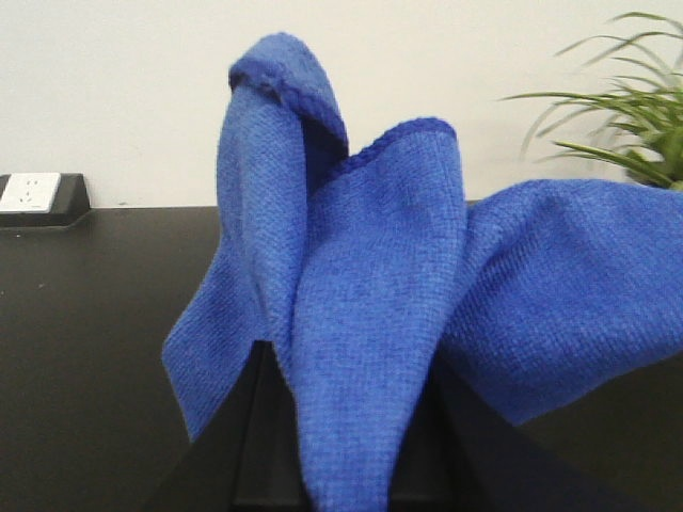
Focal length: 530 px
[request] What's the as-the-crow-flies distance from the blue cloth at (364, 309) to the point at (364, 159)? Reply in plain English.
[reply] My estimate is 4.0 centimetres.
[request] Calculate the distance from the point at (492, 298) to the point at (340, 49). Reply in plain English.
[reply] About 83.6 centimetres.
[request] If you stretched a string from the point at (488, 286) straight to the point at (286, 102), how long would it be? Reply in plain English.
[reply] ~5.9 centimetres
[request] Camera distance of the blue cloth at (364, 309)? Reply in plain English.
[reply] The camera is 10.0 centimetres from the blue cloth at (364, 309).
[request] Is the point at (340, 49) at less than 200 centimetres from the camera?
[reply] Yes.
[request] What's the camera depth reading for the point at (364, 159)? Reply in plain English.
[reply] Close to 12.3 centimetres.
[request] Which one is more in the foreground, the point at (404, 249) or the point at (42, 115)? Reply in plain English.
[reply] Looks like the point at (404, 249).
